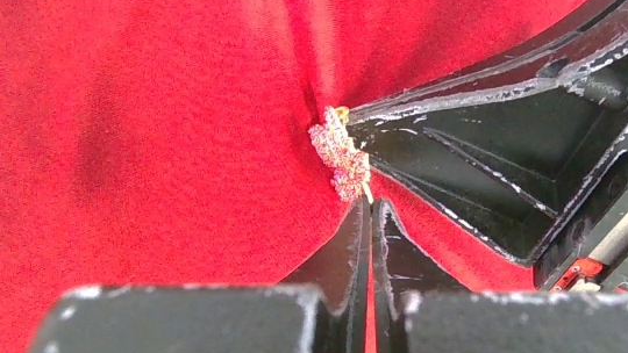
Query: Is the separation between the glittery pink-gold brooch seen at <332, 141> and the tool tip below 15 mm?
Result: no
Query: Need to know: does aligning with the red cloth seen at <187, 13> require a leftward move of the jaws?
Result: yes
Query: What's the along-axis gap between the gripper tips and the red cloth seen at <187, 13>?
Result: 52 mm or so.
